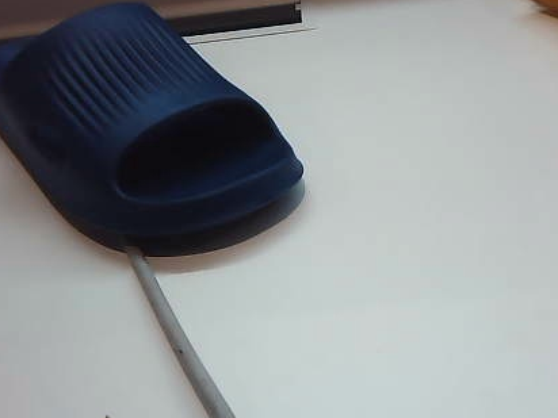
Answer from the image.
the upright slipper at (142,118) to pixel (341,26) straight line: 26.1 centimetres
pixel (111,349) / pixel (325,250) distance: 10.6 centimetres
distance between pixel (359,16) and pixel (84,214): 31.7 centimetres
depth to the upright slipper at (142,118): 31.5 centimetres
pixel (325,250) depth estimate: 29.7 centimetres
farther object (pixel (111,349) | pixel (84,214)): Pixel (84,214)
